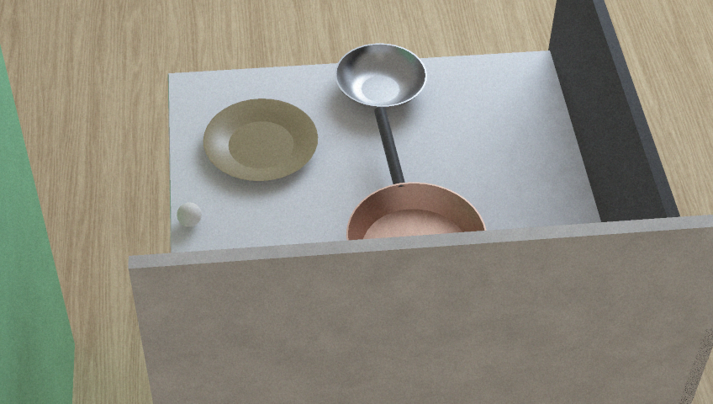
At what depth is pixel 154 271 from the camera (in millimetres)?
1596

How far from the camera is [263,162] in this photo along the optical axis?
2.396 m

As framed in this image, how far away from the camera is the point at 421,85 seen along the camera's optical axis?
249.6cm

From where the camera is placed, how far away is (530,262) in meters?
1.661

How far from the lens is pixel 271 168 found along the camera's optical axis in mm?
2383

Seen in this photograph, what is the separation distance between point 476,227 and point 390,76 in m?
0.429

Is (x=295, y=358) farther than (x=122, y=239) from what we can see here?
No

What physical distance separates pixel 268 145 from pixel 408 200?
292mm

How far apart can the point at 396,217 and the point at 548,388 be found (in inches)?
20.89

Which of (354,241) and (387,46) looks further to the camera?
(387,46)

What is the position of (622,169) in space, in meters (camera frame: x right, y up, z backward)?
(0.438, 0.053, -2.165)

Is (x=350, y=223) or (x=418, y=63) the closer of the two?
(x=350, y=223)

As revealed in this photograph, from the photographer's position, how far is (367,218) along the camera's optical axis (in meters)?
2.293

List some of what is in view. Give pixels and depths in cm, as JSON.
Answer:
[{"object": "bowl", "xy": [381, 76], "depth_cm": 255.2}, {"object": "plate", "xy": [260, 140], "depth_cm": 243.3}]

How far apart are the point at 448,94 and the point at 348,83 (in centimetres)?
19.3

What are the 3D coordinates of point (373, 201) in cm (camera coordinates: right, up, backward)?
(3.0, 0.1, -229.8)

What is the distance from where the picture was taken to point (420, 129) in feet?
8.085

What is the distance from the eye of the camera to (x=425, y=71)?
2.506 m
